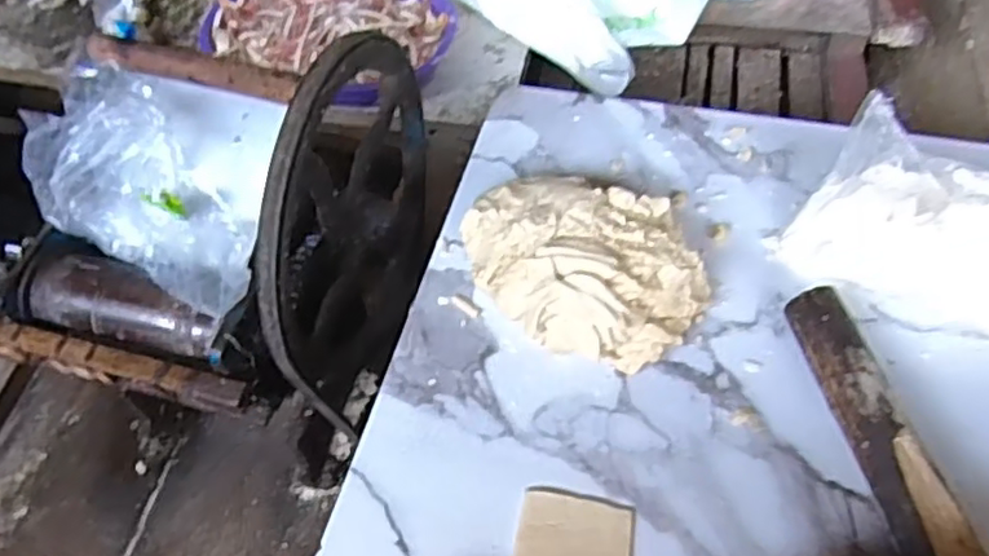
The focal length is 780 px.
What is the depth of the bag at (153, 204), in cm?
54.1
